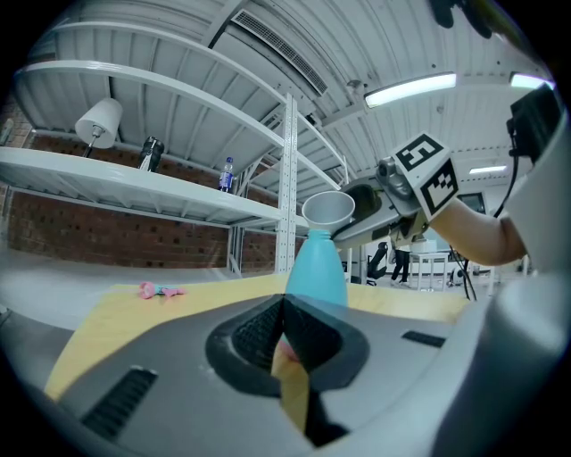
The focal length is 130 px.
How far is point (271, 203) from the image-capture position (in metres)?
1.48

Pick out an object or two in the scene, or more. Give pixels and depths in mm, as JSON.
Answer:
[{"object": "teal cone-shaped container", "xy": [315, 267], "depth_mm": 131}]

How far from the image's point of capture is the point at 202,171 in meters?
0.96

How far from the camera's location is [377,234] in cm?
15.3

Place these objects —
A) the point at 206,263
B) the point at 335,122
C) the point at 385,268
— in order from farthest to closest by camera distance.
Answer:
the point at 385,268, the point at 335,122, the point at 206,263

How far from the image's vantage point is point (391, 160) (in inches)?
5.79

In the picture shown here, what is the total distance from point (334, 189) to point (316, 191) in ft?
0.61

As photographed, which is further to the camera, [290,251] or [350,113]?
[350,113]

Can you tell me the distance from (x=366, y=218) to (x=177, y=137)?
3.350ft

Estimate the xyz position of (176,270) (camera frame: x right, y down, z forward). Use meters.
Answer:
(-0.706, 0.277, 0.719)

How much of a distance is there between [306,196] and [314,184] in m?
0.33

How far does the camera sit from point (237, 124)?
22.20 inches

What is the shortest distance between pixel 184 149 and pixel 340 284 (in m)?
1.10

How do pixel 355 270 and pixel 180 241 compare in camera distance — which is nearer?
pixel 180 241

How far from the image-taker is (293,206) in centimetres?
71.6

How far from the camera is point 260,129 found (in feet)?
1.88

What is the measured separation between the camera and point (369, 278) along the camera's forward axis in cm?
253.9

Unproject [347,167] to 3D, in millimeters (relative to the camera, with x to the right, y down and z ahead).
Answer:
(1267, -1234, 2437)
